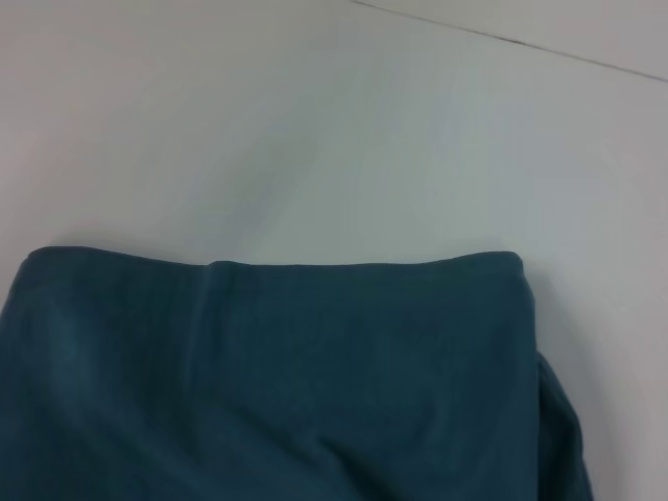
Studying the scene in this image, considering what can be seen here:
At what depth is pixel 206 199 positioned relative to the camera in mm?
385

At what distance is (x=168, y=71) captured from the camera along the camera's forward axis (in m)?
0.447

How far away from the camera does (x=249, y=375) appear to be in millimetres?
314

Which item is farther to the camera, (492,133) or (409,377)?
(492,133)

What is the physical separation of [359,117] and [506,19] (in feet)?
0.395

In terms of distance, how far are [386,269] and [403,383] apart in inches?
2.54

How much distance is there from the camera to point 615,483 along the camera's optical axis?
0.272 meters

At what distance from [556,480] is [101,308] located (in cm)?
23.8

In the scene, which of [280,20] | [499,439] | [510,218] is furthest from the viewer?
[280,20]

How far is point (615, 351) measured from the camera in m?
0.300

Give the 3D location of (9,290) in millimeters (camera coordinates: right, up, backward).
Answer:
(-179, -21, -346)

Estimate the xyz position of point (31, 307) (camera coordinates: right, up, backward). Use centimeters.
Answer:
(-16.4, -2.9, -33.8)

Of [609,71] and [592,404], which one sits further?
[609,71]

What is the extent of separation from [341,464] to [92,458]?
0.118m

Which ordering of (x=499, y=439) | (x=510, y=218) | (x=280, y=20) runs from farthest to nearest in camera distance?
(x=280, y=20)
(x=510, y=218)
(x=499, y=439)

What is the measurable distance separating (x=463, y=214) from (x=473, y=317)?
0.219 feet

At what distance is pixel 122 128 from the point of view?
427 mm

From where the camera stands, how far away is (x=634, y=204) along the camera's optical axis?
0.336 metres

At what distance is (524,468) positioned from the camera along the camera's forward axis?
0.273m

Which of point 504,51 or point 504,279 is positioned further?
point 504,51

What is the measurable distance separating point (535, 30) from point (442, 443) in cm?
27.2

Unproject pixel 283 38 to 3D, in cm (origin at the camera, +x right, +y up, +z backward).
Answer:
(-4.0, 15.0, -44.4)

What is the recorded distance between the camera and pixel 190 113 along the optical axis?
42.3 centimetres
